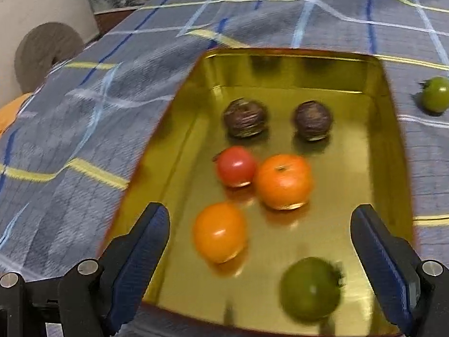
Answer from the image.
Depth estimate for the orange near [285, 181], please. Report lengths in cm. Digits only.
19.3
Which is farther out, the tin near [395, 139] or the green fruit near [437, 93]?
green fruit
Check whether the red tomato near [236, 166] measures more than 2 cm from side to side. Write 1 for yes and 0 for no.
1
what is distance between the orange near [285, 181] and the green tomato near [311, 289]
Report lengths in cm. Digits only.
7.4
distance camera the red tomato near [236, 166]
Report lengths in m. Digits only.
0.213
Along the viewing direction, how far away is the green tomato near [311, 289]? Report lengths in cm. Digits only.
13.9
